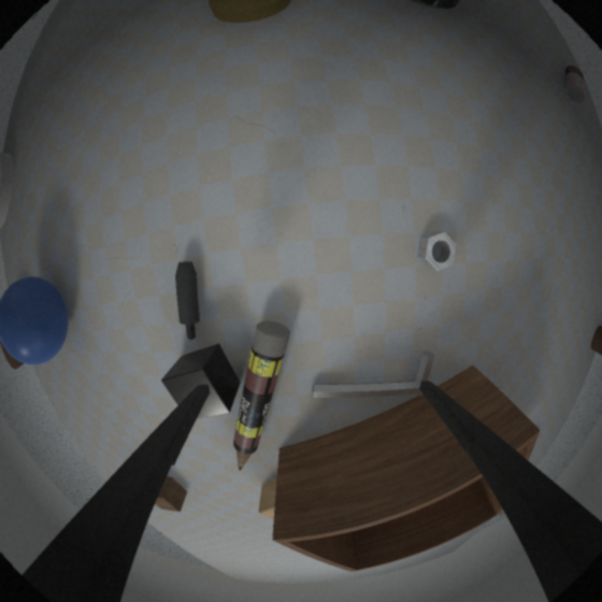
Operator: what is distance of the hex key at (377, 386) to the camera
I need it in centimetres.
Robot: Close to 14.4 centimetres.
Operator: From the camera, how far is the marker at (259, 386), in centimetres?
Robot: Depth: 12.8 centimetres.
Operator: I'd like the distance from the camera to the nut at (444, 254). I need it in centimetres.
Robot: 12.2 centimetres or so.
